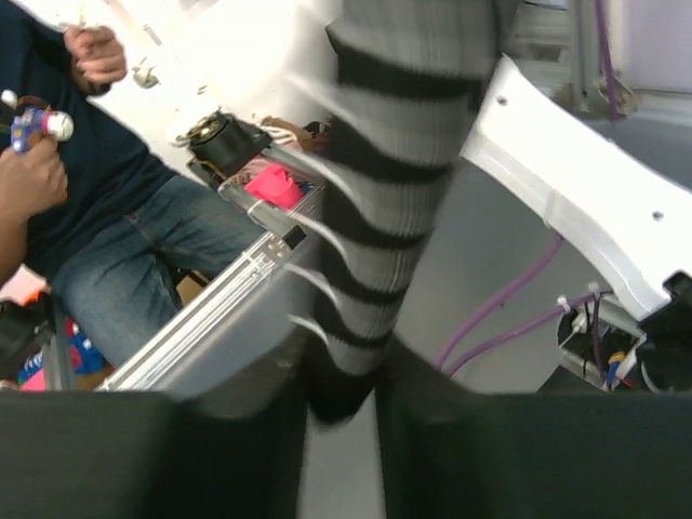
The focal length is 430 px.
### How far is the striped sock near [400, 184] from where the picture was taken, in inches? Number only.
2.7

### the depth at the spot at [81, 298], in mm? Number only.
803

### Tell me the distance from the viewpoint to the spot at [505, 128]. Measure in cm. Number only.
28.4

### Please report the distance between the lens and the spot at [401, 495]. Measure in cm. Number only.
7.3

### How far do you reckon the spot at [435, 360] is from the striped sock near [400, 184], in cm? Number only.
37.3

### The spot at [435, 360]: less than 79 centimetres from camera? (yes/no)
yes

